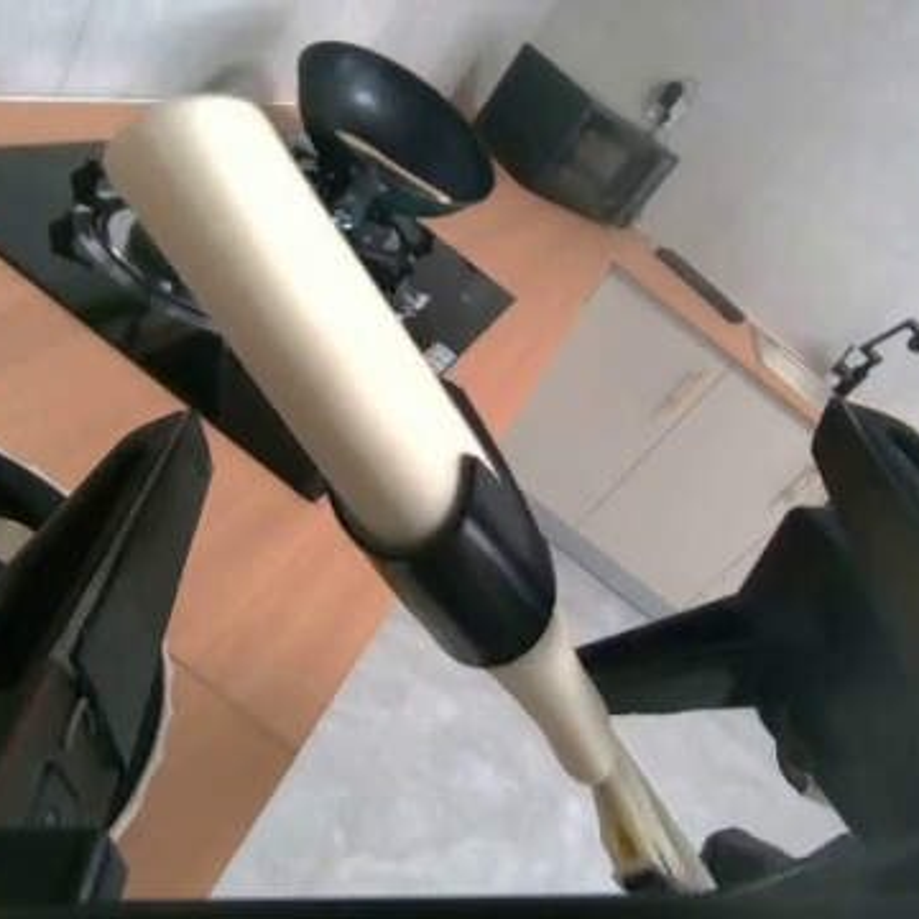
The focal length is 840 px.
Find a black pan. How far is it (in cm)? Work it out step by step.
Position in the image: (368, 100)
Edges: (300, 63), (479, 199)
Size in the image = √((479 − 300)² + (199 − 63)²) = 225 px
True size ≈ 27.4 cm
Distance = focal length × true size ÷ size in the image = 840 × 27.4 ÷ 225 = 102.3 cm
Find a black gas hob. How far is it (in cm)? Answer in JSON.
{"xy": [29, 195], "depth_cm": 72.4}
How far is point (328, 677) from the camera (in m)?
0.522
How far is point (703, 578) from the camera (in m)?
2.295
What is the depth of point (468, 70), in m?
1.866
